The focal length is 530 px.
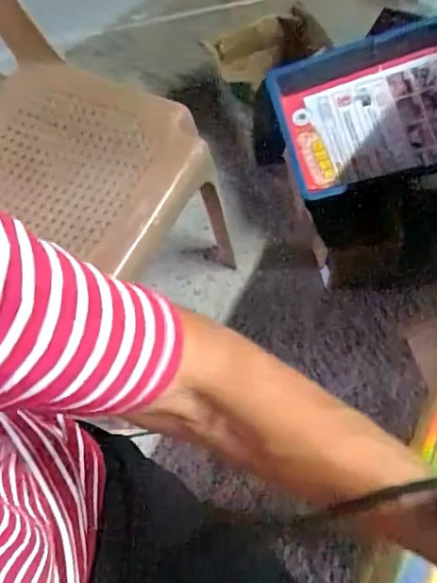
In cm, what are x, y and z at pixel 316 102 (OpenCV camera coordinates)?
(19.1, -36.7, 101.3)

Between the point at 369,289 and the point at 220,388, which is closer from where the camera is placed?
the point at 220,388

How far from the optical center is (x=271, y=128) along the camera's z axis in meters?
1.028

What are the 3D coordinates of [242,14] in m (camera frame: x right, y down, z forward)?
(0.063, -0.734, 1.382)

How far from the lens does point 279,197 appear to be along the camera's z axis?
107.6 cm

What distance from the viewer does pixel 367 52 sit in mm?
947

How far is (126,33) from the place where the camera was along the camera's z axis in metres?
1.337

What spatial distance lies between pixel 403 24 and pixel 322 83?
0.174 metres

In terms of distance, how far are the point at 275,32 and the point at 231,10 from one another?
32.6 cm

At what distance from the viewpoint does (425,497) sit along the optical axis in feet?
0.744

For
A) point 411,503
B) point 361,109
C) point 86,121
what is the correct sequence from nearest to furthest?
point 411,503 → point 86,121 → point 361,109

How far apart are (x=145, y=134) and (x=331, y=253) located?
0.469m

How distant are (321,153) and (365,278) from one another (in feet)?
0.837

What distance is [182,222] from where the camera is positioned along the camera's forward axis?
3.992 feet

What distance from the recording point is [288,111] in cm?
102.1

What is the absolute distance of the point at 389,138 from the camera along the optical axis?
961 mm

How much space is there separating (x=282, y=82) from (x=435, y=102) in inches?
11.18

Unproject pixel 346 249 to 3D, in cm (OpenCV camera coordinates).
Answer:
(24.9, -8.1, 101.7)

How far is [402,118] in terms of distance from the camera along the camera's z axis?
3.170 feet

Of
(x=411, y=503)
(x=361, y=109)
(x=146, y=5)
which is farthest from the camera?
(x=146, y=5)

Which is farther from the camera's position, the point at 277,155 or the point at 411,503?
the point at 277,155

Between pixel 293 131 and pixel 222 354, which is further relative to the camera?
pixel 293 131

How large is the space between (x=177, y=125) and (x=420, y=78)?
51.9 cm
